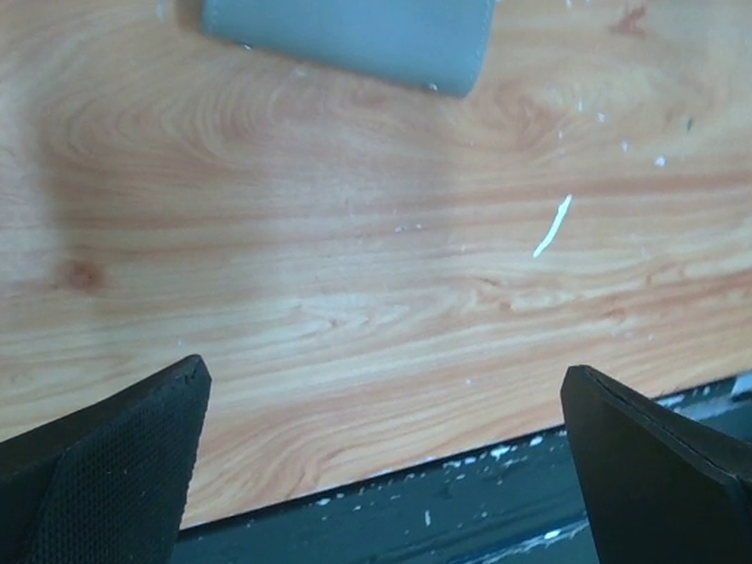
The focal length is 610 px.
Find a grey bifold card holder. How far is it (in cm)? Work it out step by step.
Pixel: (383, 16)
Edges: (202, 25), (489, 25)
Span in the image = 489 - 202 = 287 px
Actual span ≈ 10.5 cm
Depth = focal length * actual span / span in the image = 610 * 10.5 / 287 = 22.3 cm
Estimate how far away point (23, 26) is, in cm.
19.2
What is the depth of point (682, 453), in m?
0.092
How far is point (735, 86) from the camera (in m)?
0.322
